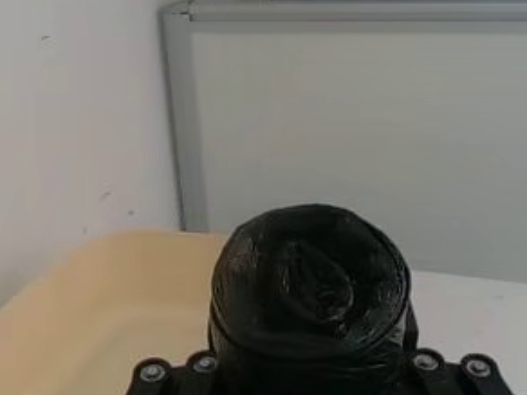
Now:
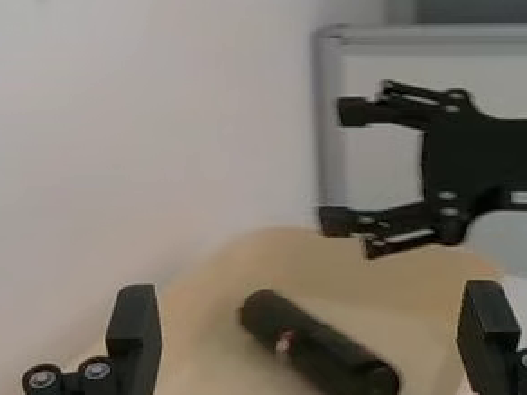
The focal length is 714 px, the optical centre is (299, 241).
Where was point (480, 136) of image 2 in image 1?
moved
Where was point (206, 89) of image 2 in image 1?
[36, 76]
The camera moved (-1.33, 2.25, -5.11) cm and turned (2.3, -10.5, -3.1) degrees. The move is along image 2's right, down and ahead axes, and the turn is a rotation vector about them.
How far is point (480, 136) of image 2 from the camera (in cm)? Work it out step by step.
Same point in image 1: it moved, so can't triangulate
Estimated depth ≈ 37.2 cm
